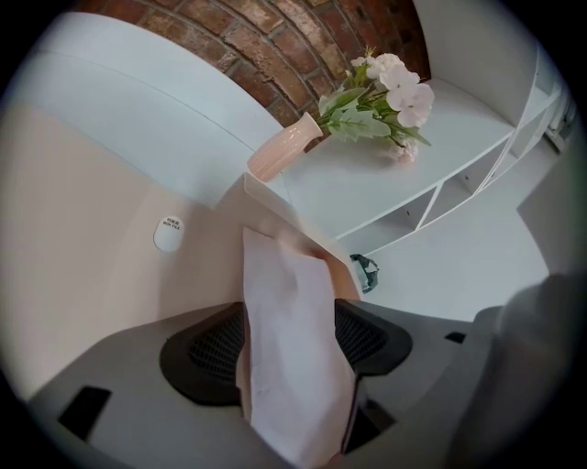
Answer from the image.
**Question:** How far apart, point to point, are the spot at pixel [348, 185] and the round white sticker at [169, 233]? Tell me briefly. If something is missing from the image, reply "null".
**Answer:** Approximately 246 mm.

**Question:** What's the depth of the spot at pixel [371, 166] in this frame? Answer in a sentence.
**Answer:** It's roughly 200 mm from the lens.

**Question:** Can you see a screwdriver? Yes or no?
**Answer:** No

